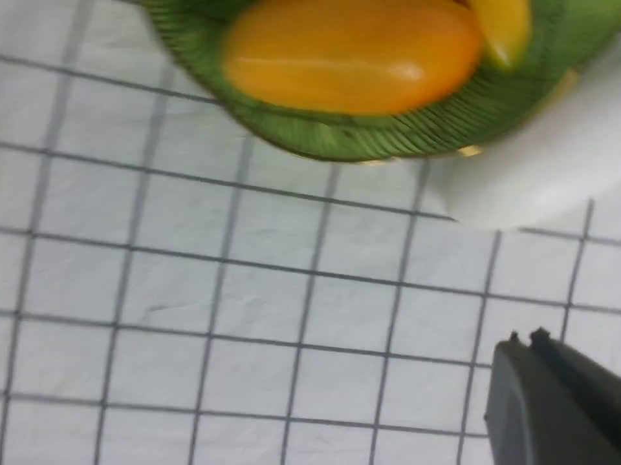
Question: Not the pixel distance, the real one: how far is point [341, 429] from point [222, 139]?
Answer: approx. 6.5 inches

Question: How much distance separates the camera from point [103, 260]?
Answer: approx. 11.6 inches

Question: From this vantage point, how far off is point [395, 361]?
Answer: approx. 12.3 inches

Question: How far from point [336, 374] is point [395, 361]?
Answer: approx. 1.3 inches

Question: How far from the camera would you say point [222, 139] is?
Answer: approx. 11.7 inches

Question: At what distance from the camera does point [100, 439] appear?
Answer: approx. 11.8 inches

Question: the depth at point [38, 405]?
Answer: approx. 11.6 inches

Question: How far into the scene is point [336, 374], counting from the camera?
Answer: approx. 12.2 inches

